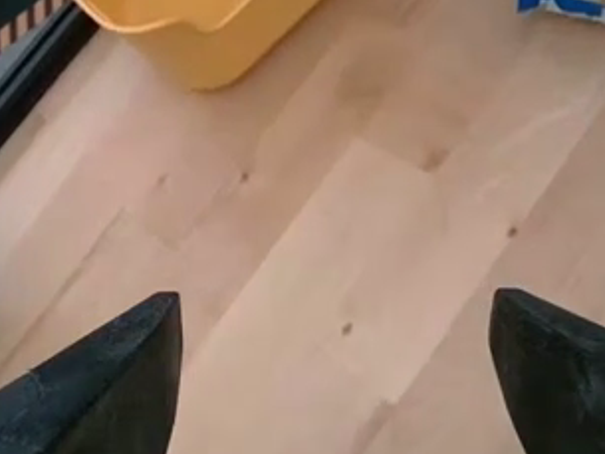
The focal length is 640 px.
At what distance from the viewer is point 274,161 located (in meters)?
0.336

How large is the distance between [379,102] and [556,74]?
8.4cm

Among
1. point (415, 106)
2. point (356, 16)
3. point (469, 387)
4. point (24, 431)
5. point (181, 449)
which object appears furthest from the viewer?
point (356, 16)

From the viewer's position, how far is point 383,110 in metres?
0.327

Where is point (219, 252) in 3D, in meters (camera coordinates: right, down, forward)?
(-0.042, 0.013, 0.326)

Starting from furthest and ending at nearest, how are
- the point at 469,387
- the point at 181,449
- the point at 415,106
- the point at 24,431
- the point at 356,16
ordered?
the point at 356,16, the point at 415,106, the point at 181,449, the point at 469,387, the point at 24,431

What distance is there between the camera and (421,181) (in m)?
0.306

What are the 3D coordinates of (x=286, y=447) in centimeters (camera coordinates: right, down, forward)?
(-0.7, 9.5, 27.9)

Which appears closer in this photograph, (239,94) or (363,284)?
(363,284)

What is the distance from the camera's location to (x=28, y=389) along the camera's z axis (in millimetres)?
70

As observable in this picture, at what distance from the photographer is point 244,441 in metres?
0.286

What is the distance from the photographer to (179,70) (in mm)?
339

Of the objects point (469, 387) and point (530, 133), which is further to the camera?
point (530, 133)

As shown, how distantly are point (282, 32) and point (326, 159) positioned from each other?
77 millimetres

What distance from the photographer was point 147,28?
0.294 meters

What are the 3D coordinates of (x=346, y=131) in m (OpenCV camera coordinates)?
(0.022, -0.049, 0.329)

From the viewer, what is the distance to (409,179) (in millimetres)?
308

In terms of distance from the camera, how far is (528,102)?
303 mm

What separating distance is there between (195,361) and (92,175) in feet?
0.445

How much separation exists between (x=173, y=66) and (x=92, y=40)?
11.6 centimetres

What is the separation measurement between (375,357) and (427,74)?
14.5 cm

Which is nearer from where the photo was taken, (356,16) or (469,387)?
(469,387)
